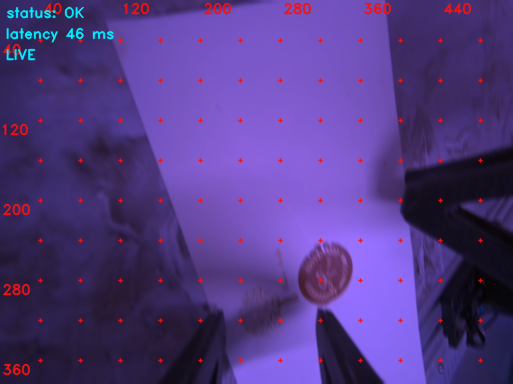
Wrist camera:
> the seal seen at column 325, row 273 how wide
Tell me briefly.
Something like 3.4 cm.
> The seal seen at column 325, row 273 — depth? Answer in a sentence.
Its depth is about 12.1 cm.
